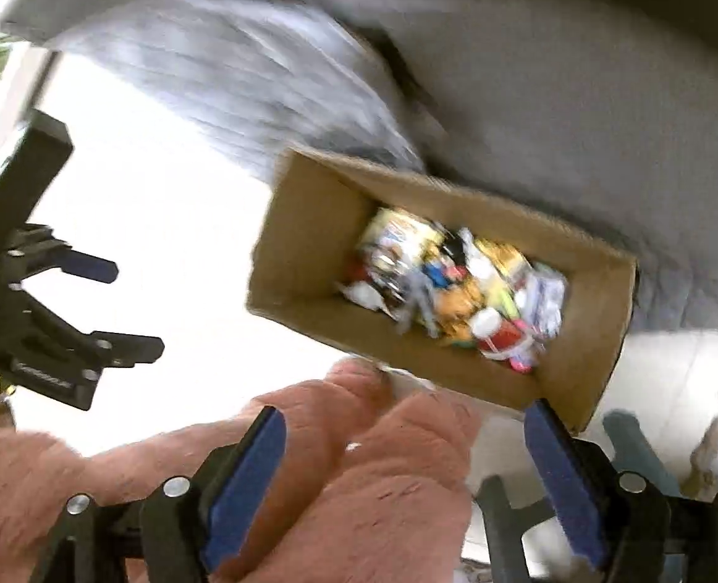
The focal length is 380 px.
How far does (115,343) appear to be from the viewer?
6.49 inches

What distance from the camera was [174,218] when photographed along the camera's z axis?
95.9cm

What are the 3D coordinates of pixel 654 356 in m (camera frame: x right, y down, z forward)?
(0.579, 0.122, 0.578)

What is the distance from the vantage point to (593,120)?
114mm

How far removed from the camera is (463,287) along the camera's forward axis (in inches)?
20.95

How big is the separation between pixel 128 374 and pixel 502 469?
109.0cm

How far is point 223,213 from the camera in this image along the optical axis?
90.3cm

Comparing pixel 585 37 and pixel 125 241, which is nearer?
pixel 585 37

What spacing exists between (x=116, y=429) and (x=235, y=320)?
0.713m

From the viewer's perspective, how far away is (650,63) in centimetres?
6.8

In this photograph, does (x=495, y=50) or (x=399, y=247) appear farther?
(x=399, y=247)

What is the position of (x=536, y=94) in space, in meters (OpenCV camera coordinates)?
(0.064, -0.076, 0.118)

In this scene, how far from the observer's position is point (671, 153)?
10.0 cm

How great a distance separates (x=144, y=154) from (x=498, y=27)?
1.222 m

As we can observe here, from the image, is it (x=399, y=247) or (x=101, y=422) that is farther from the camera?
(x=101, y=422)

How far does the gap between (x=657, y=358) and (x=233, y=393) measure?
3.184ft

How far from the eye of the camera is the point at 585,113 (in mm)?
112
